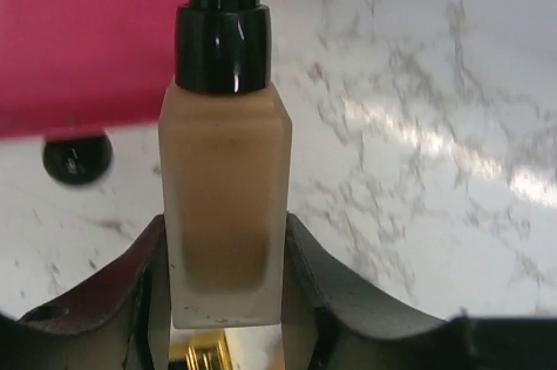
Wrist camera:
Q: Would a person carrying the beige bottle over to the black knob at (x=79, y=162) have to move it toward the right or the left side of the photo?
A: left
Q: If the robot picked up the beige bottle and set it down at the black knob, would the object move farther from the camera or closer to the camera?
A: farther
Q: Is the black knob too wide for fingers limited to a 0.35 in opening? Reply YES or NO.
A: YES
